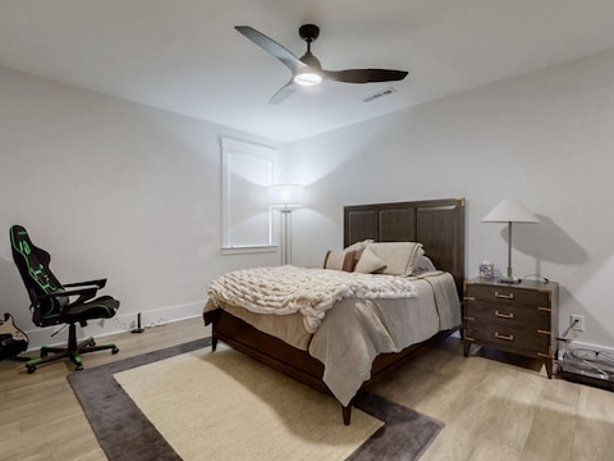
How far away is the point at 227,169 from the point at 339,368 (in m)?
3.56

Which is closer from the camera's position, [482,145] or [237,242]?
[482,145]

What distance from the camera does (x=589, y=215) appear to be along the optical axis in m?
2.80

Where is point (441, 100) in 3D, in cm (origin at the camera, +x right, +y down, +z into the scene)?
(155, -150, 368)

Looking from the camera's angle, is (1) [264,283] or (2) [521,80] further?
(2) [521,80]

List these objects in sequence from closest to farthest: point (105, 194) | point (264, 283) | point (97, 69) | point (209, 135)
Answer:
point (264, 283) → point (97, 69) → point (105, 194) → point (209, 135)

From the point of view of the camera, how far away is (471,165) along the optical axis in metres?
3.47

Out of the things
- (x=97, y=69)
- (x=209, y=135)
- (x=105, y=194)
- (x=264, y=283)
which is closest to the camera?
(x=264, y=283)

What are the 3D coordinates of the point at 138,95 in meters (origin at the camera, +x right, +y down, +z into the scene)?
(-1.93, -1.54, 3.60)

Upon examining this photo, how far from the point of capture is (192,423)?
6.27 ft

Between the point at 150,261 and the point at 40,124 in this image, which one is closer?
the point at 40,124

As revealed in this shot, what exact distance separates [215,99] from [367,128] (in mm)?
2034

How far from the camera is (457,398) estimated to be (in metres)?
2.21

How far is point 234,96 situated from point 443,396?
3.52m

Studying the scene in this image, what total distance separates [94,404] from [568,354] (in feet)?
12.0

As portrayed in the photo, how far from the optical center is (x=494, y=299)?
281cm

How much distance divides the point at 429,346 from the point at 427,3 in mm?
2700

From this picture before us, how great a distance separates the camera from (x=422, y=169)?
3847mm

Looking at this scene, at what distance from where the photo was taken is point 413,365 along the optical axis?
277cm

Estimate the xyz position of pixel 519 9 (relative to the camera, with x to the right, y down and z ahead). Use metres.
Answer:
(1.47, -1.53, 2.22)

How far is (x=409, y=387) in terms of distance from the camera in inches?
93.5

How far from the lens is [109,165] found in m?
3.59

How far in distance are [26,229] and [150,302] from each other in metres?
1.46
